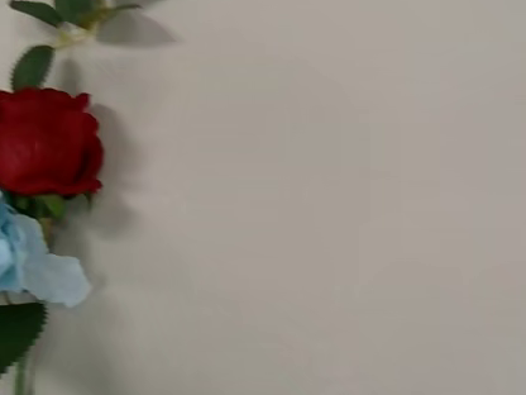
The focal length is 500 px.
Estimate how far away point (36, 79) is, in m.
0.32
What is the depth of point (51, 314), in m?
0.33
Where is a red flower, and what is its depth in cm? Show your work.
Location: (27, 141)
Opposite edges: (29, 89), (29, 194)
Size in the image = 194 - 89 = 105 px
True size: about 6.0 cm
Depth = focal length * true size / size in the image = 500 * 6.0 / 105 = 28.6 cm
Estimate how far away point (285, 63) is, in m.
0.28
